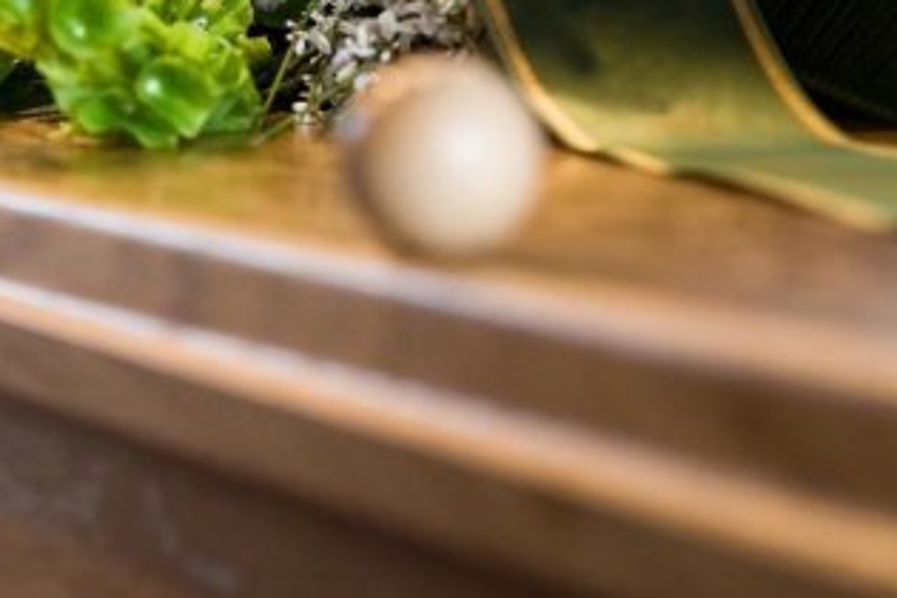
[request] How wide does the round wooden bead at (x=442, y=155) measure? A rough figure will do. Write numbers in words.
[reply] four centimetres
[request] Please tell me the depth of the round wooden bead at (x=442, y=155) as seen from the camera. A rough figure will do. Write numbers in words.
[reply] seventy-six centimetres
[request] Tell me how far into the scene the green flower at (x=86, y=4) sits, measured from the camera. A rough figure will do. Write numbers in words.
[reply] ninety-two centimetres
